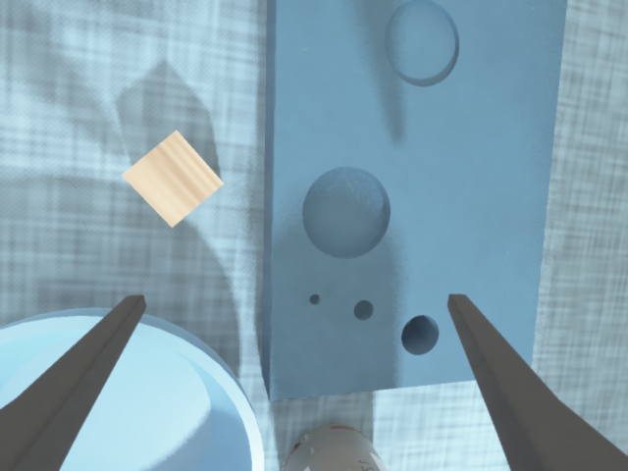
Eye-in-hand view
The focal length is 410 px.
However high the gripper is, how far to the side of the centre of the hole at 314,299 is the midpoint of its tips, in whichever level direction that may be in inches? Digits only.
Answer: 0.7
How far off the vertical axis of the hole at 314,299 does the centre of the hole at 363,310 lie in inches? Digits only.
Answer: 1.0
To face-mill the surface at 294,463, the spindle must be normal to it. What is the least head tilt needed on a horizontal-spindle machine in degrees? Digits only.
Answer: 0
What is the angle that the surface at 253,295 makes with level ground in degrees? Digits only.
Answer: 0
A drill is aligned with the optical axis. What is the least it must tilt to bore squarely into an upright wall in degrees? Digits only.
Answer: 74
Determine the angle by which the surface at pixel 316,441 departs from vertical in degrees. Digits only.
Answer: 0
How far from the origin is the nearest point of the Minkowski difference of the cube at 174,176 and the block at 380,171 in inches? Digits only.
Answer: 0.8
